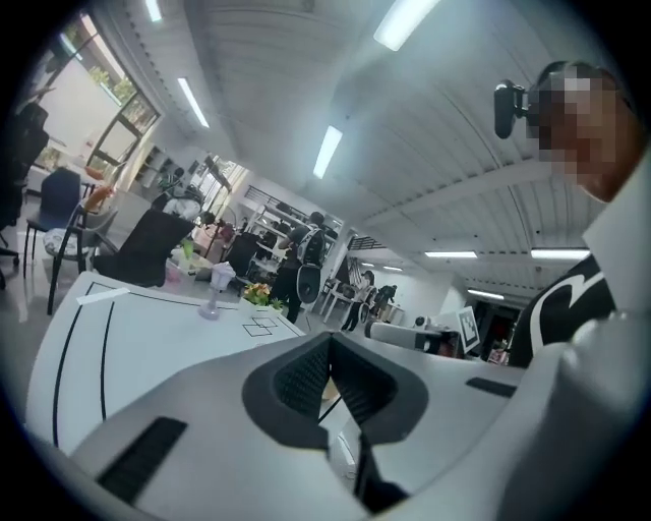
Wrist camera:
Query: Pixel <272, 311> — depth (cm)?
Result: 67.1
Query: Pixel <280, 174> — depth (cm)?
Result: 350.5
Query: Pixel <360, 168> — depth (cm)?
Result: 236.4
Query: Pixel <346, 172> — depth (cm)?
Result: 261.6
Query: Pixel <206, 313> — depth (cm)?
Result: 40.5
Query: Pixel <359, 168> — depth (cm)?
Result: 236.9
